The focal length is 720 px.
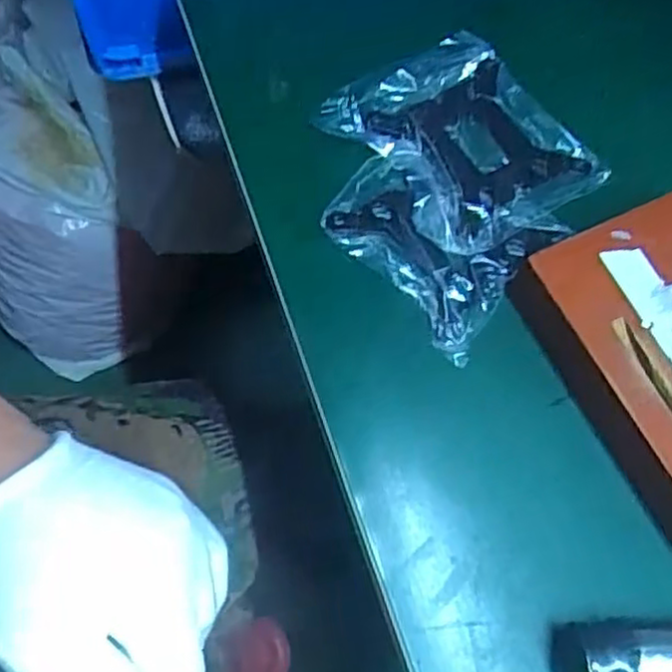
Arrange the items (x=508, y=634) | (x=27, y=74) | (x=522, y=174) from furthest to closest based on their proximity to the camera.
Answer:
(x=27, y=74) → (x=522, y=174) → (x=508, y=634)

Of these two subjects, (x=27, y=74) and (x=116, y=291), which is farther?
(x=116, y=291)

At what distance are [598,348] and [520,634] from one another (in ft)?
0.40

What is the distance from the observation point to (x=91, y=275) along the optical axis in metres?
0.95

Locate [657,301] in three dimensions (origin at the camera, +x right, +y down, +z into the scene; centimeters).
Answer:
(14.1, -1.5, 31.6)

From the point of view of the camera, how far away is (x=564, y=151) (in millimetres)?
381

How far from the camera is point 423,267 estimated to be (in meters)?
0.35

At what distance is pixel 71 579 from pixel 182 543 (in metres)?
0.04

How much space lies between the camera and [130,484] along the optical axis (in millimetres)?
282

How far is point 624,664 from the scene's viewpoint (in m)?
0.26

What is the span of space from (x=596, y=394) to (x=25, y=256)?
81.5 cm

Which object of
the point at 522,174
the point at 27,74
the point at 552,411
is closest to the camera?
the point at 552,411

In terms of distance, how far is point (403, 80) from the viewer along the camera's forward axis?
387 millimetres

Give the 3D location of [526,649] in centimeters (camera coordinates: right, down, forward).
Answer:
(7.7, 12.6, 28.9)

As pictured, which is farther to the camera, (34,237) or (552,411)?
(34,237)

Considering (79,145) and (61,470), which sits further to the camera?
(79,145)

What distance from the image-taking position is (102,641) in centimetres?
25.5

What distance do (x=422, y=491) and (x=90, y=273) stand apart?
74.1 centimetres

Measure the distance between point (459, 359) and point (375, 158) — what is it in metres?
0.11

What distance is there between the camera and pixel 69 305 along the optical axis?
99.7 cm

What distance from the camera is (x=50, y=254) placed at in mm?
917

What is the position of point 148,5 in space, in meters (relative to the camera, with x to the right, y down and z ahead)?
(-0.115, -0.202, 0.439)

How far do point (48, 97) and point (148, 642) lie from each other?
0.70 m
